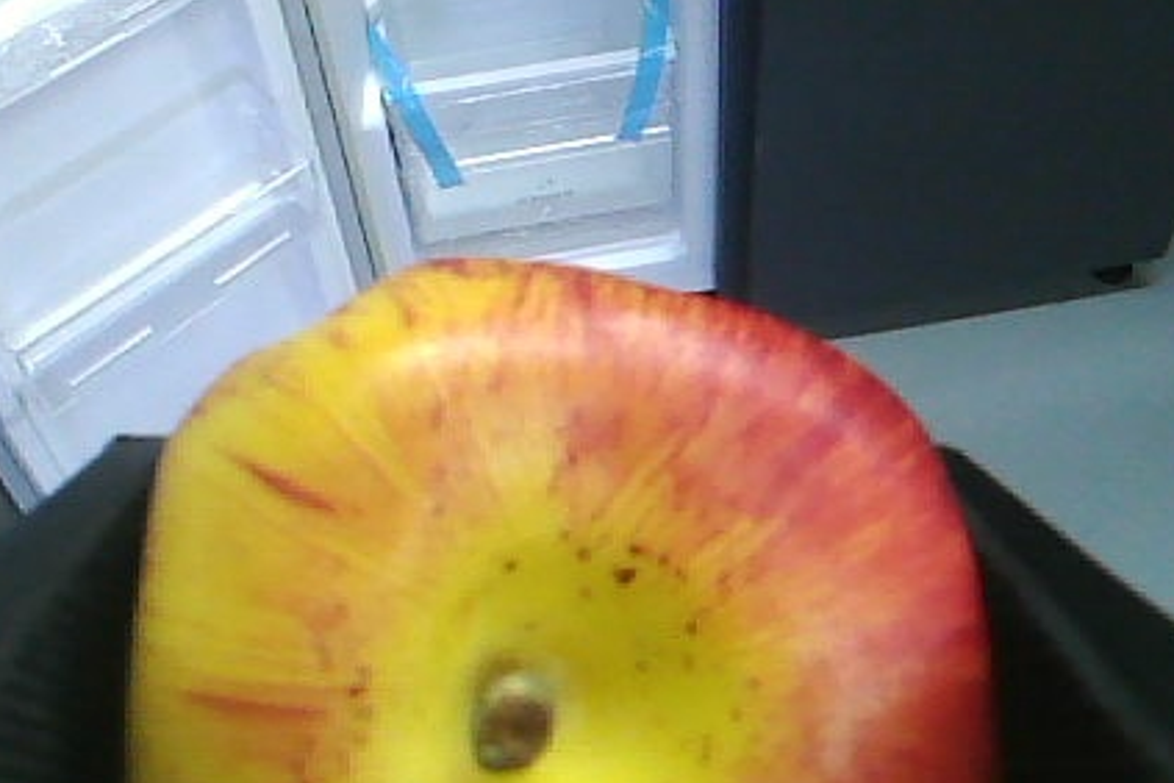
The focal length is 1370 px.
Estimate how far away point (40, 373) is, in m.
1.053
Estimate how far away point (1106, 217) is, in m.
1.433
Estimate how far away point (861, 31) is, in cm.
119.7
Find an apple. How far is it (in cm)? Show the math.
Pixel: (562, 581)
Opposite edges: (142, 584), (978, 584)
Span in the image = 978 − 142 = 836 px
Real span ≈ 5.8 cm
Depth = focal length × real span / span in the image = 1370 × 5.8 / 836 = 9.5 cm
